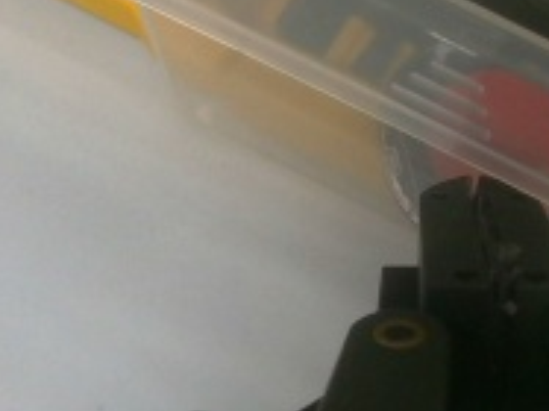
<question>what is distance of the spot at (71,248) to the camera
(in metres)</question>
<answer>Approximately 0.173 m.</answer>
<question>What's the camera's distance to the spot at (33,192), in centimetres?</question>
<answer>Approximately 17.8 cm.</answer>
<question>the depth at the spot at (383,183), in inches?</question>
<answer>Approximately 6.6 in.</answer>
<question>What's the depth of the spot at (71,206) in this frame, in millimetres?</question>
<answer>Approximately 177 mm.</answer>
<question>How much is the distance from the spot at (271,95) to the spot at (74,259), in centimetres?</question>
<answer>Approximately 6.4 cm.</answer>
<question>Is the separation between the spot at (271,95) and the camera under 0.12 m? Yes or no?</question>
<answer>No.</answer>
